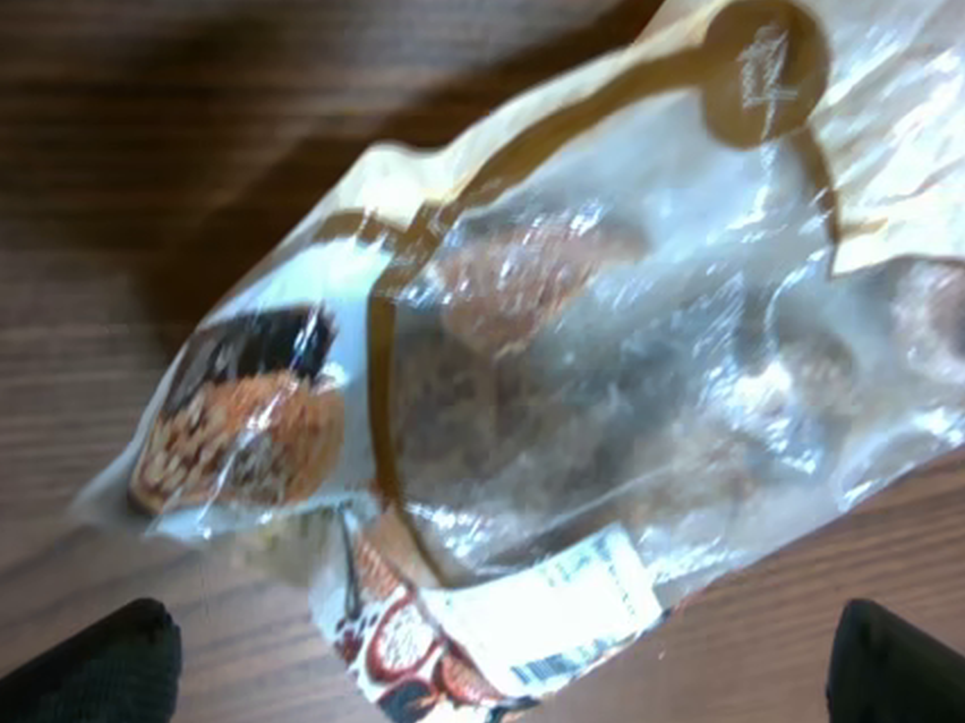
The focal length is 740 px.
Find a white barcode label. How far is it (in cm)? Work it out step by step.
Position in the image: (537, 624)
Endpoints: (466, 649), (650, 586)
Span in pixels = sqrt((650 - 466)^2 + (649 - 586)^2) = 194 px
True span: about 3.9 cm
Distance = focal length * true span / span in pixels = 740 * 3.9 / 194 = 14.9 cm
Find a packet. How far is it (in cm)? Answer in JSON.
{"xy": [784, 254], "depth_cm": 12.3}
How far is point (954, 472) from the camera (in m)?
0.201
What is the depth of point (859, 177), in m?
0.117
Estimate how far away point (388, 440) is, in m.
0.119
